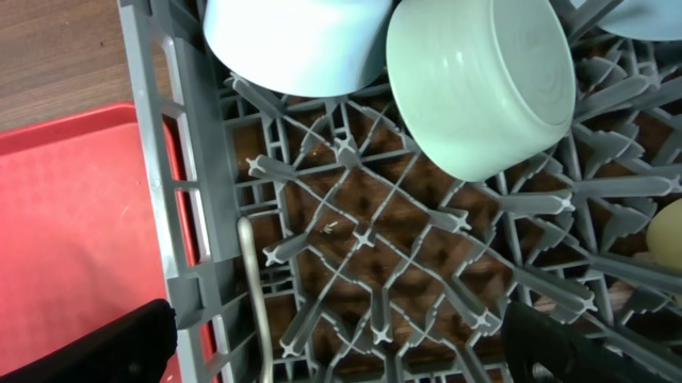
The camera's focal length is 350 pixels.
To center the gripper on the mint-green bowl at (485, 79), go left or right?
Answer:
Looks like right.
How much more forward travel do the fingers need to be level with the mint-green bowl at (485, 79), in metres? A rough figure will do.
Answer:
Close to 0.09 metres.
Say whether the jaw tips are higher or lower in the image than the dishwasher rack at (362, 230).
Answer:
The jaw tips are lower in the image.
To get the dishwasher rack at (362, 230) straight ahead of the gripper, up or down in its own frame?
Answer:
You'd move down.
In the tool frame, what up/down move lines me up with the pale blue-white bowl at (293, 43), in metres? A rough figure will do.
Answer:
It's 0.07 metres up in the gripper's frame.
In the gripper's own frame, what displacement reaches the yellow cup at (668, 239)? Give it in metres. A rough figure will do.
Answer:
In the end effector's own frame, reaching the yellow cup at (668, 239) takes a move of 0.20 metres to the right, 0.04 metres down and 0.11 metres forward.
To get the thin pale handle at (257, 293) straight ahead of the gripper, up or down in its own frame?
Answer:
You'd move down.
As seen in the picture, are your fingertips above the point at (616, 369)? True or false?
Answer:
True.
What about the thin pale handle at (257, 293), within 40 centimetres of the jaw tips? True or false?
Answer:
True.
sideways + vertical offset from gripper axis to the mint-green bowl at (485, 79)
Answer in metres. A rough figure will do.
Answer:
It's 0.07 metres to the right and 0.05 metres up.
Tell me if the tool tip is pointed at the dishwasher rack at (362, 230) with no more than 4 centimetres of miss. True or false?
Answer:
False.
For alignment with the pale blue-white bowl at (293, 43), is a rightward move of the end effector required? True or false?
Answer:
False.
